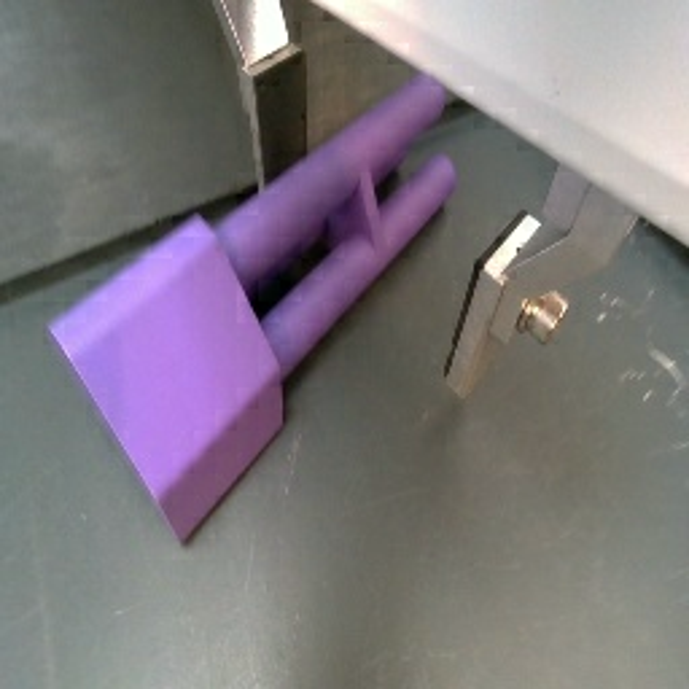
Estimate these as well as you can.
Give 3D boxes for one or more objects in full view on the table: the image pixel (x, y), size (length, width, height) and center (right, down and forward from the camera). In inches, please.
purple plastic object: [173, 356]; [5.7, 1.2, 2.0]; [-0.3, -0.9, 5.5] in

